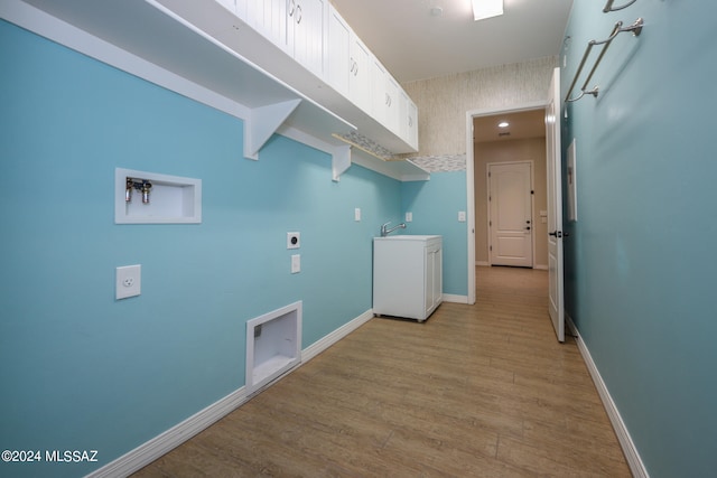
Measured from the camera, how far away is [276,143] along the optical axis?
1.86 metres

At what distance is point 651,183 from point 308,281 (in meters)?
1.84

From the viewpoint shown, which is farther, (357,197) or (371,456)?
(357,197)

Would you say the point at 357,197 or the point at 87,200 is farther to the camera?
the point at 357,197

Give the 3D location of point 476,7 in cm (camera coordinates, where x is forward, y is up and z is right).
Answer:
(253, 194, 99)

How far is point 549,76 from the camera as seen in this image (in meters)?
3.34

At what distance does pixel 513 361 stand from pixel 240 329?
6.05 feet

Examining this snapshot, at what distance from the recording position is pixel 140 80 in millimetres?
1177

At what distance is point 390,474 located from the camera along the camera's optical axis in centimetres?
117

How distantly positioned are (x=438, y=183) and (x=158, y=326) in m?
3.29

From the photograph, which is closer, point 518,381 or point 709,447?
point 709,447

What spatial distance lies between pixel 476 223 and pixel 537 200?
4.24 ft

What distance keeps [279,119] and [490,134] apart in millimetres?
5803

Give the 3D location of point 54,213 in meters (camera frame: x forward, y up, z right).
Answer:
(0.96, 0.08, -0.96)

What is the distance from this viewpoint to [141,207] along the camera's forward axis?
125 centimetres

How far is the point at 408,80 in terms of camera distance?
388 centimetres

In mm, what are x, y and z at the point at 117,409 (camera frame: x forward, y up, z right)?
(1108, -624, -885)

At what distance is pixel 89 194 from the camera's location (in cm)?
103

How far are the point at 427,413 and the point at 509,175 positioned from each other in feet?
20.9

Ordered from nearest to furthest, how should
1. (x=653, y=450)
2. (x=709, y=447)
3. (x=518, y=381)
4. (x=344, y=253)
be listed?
(x=709, y=447) → (x=653, y=450) → (x=518, y=381) → (x=344, y=253)

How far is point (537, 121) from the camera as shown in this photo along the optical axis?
5.41 metres

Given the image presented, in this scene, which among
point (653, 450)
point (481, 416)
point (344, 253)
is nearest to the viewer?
point (653, 450)

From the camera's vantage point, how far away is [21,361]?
0.89 m
